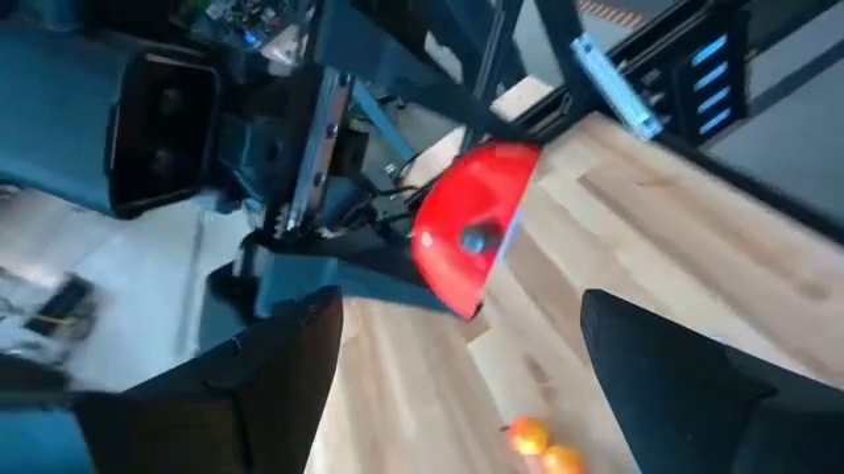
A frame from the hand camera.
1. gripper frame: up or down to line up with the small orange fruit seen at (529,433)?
The gripper should go down.
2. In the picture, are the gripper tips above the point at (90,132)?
No.
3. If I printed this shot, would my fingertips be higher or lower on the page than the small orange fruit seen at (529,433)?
The fingertips are higher in the shot.
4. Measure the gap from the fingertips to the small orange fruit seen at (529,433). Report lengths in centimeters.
29.9 cm away.
